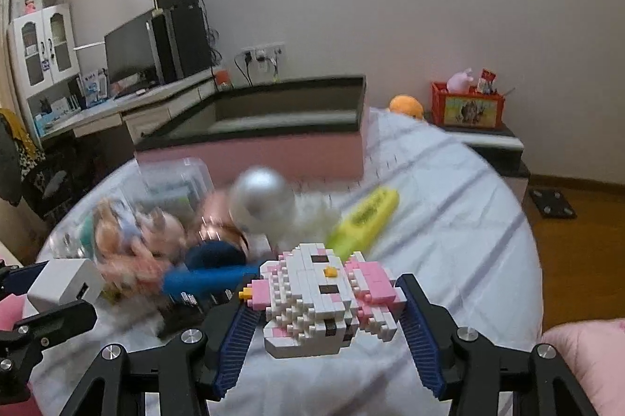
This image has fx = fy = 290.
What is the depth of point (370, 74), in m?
1.309
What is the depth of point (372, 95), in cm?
137.1
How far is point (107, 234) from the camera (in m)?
0.161
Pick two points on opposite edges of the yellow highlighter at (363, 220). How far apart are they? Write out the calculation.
True span ≈ 2.5 cm
Opposite edges: (353, 211), (378, 233)
Apparent span = √((378 − 353)² + (233 − 211)²) = 33 px
